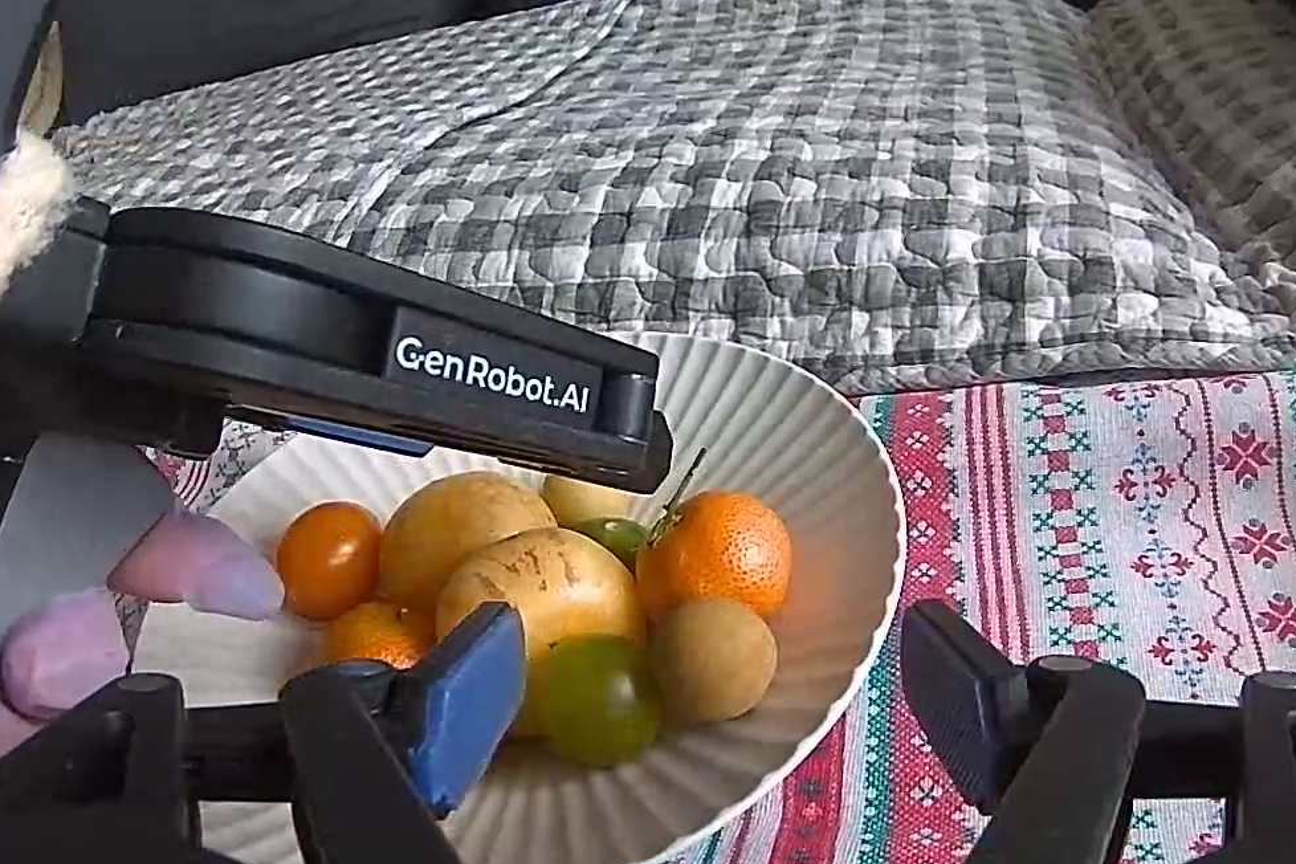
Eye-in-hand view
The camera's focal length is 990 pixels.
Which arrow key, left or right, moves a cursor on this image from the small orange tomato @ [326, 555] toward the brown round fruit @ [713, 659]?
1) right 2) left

1) right

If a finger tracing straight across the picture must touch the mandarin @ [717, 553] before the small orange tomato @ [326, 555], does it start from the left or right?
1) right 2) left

1) right

